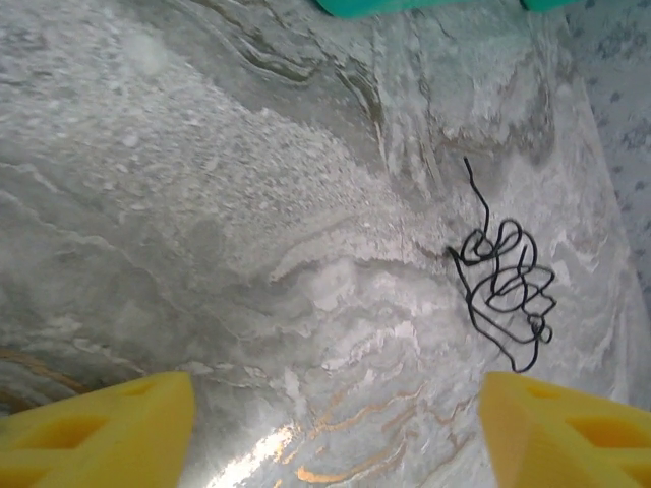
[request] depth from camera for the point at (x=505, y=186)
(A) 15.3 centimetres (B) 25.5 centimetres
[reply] B
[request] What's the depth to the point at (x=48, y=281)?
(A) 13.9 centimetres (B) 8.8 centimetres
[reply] B
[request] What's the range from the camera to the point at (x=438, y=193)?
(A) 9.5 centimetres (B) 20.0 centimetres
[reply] B
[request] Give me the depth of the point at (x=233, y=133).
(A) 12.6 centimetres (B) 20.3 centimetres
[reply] A
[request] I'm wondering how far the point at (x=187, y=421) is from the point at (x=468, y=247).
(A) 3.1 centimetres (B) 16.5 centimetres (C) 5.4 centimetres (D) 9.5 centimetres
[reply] B
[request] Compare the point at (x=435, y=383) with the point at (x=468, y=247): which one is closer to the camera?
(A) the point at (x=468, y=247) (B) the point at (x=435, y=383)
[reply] B
